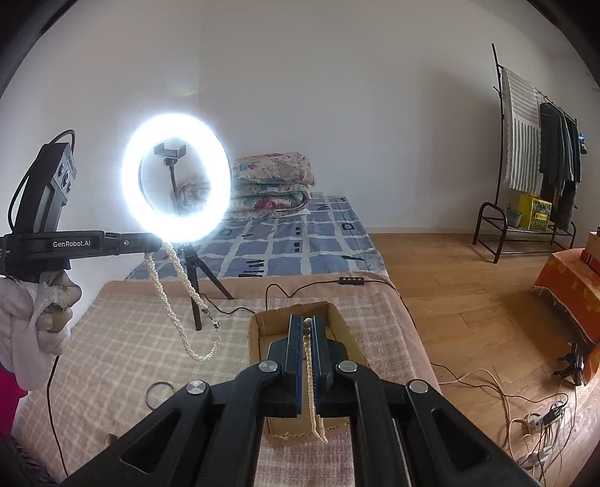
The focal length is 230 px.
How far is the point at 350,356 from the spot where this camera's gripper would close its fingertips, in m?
0.288

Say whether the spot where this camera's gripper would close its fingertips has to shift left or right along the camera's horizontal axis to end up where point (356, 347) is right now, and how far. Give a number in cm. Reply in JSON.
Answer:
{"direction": "right", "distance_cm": 8.9}

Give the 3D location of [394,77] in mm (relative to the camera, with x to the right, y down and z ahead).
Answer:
(665, -1309, 1161)

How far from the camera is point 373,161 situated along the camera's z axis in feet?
4.903

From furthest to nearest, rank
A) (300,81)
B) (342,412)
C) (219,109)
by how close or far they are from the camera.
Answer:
(219,109) > (300,81) > (342,412)

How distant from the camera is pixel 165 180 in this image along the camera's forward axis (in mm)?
1041

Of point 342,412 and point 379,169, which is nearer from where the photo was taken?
point 342,412

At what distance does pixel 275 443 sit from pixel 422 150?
184.6 cm

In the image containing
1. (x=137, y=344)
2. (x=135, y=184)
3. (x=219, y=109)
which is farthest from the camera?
(x=219, y=109)

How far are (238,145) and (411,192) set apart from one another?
133.4cm

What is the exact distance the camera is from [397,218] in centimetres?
169.4

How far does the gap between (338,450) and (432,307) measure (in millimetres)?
918

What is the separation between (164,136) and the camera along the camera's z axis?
1.069 ft

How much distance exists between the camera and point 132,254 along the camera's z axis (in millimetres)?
815

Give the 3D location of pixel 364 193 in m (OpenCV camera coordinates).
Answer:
(0.464, -0.501, 1.617)

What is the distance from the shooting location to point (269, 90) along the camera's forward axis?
127.0 cm

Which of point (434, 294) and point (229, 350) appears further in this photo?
point (434, 294)

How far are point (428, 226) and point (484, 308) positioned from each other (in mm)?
989

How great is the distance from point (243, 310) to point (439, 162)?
1.743 m

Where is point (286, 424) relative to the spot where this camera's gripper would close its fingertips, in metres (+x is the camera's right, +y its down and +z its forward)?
(-0.024, 0.215, 0.161)

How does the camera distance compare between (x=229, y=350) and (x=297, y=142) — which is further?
(x=297, y=142)

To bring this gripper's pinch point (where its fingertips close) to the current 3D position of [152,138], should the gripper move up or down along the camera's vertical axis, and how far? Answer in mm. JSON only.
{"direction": "up", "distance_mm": 268}

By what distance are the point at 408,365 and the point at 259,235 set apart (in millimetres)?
814

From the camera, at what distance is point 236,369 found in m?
0.393

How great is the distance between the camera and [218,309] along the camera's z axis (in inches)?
21.81

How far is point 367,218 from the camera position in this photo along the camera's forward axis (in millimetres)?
1713

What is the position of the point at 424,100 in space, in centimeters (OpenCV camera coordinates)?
(90.5, -118.5, 121.6)
